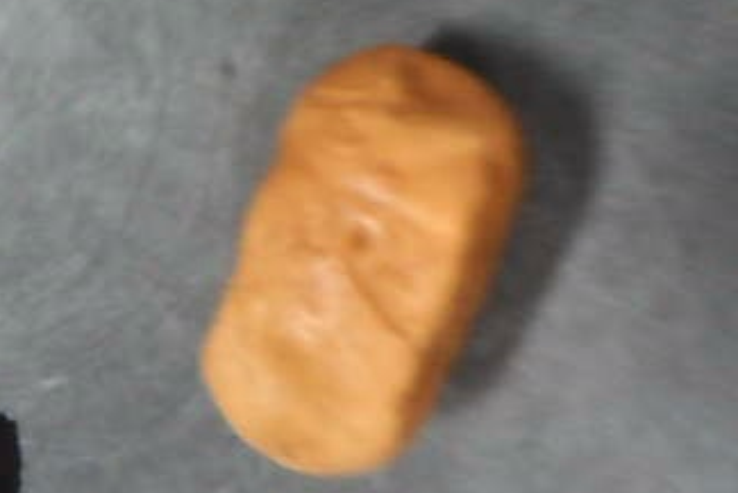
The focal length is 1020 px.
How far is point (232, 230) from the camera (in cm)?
26.4
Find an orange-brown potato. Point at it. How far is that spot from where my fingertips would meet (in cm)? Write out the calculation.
Where the fingertips would meet: pixel (403, 445), depth ≈ 12.3 cm
Orange-brown potato: pixel (380, 214), depth ≈ 19.8 cm
Forward = object depth - fingertip depth = 19.8 - 12.3 = 7.5 cm
Right of the fingertips ≈ -0.4 cm
Down from the fingertips ≈ -2.7 cm
Distance = √(forward² + right² + down²) = √(7.5² + (-0.4)² + (-2.7)²) = 8.0 cm
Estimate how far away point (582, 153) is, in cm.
23.3
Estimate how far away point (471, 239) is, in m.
0.197
